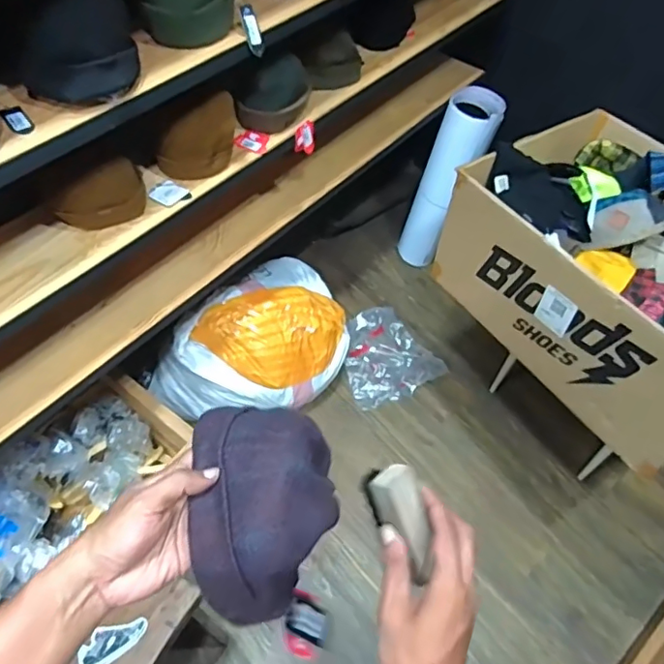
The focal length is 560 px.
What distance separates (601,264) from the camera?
1163 mm

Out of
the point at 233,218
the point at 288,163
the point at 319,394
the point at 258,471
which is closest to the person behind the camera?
the point at 258,471

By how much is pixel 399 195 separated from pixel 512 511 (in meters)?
1.210

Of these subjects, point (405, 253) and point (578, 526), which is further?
point (405, 253)

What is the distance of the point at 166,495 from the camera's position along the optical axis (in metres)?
0.428

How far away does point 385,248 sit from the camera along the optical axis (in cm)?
214.7

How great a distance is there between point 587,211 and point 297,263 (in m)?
0.772

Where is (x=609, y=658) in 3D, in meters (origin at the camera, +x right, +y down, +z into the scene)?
(0.662, 0.780, 1.333)

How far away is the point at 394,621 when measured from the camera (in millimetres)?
409

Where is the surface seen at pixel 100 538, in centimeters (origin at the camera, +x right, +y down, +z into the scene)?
(-17.0, 15.2, 41.1)

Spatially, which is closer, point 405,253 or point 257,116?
point 257,116

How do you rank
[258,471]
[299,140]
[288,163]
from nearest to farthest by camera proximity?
[258,471]
[299,140]
[288,163]

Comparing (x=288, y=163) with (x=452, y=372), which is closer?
(x=288, y=163)

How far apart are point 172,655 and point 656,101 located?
5.761ft

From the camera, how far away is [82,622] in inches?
16.19

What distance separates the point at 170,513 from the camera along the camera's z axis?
44.7 centimetres

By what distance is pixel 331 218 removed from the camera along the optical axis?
2.030 metres

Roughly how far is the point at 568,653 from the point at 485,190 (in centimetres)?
110.9

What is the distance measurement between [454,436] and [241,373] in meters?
0.683

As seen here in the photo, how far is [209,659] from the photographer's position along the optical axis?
1.304m

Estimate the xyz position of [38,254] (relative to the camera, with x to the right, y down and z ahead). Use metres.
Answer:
(-0.478, -0.127, 0.908)

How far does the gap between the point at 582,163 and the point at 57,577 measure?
1.332 meters

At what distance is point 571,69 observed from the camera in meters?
1.534
